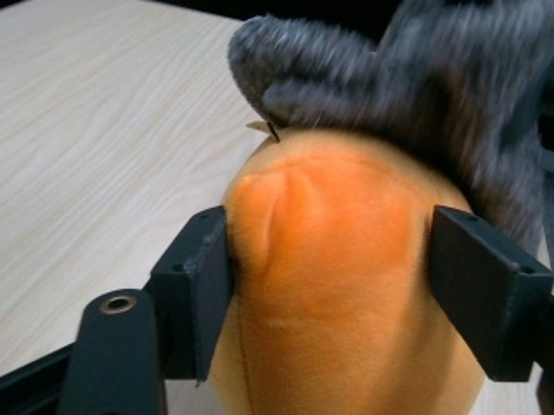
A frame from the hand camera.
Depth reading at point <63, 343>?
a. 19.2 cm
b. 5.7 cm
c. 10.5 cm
a. 19.2 cm
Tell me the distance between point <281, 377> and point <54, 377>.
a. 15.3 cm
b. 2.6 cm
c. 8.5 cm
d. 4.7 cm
d. 4.7 cm
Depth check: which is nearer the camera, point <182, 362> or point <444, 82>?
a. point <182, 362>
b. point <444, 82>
a. point <182, 362>
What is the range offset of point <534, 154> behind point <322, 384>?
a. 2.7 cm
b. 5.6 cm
a. 2.7 cm
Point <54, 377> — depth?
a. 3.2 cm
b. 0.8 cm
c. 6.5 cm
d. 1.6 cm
c. 6.5 cm
